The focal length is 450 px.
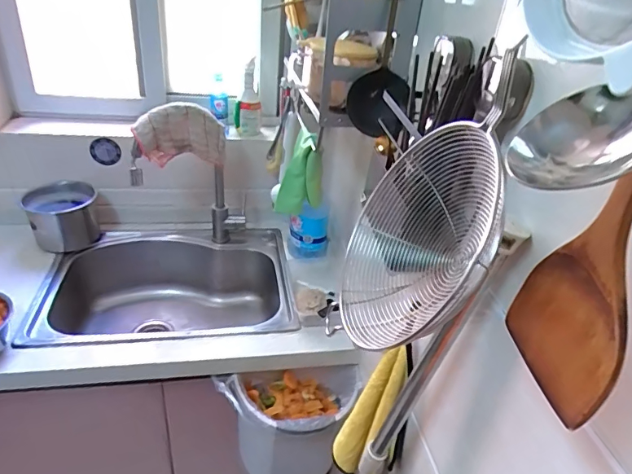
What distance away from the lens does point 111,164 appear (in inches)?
46.90

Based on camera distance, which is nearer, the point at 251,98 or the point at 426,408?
the point at 426,408

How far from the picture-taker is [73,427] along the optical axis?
1.038 m

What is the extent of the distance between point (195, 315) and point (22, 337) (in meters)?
0.475

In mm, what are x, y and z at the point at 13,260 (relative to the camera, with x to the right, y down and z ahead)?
(-762, 58, 1145)

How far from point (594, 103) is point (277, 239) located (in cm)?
109.6

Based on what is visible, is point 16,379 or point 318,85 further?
point 16,379

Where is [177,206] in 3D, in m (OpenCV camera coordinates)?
(-0.397, -0.088, 1.309)

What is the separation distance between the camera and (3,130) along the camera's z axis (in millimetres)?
1075

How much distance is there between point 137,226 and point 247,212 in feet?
1.037

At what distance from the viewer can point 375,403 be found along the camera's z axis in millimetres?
768

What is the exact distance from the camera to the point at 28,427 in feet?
3.322

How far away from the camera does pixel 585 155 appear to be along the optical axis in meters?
0.210

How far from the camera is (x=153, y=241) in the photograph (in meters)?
1.272

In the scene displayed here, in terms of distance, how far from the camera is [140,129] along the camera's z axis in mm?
950

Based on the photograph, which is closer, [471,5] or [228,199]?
[471,5]

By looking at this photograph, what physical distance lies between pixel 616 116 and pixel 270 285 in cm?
113.1

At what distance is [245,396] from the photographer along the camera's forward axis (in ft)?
3.030

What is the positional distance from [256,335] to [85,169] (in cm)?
63.8

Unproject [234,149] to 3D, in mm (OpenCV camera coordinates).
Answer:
(-220, -238, 1234)

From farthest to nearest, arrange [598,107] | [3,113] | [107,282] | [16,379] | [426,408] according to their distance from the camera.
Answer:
1. [107,282]
2. [3,113]
3. [16,379]
4. [426,408]
5. [598,107]

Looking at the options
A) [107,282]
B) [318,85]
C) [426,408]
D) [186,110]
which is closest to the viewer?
[426,408]

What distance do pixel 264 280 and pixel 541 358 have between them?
1036 mm
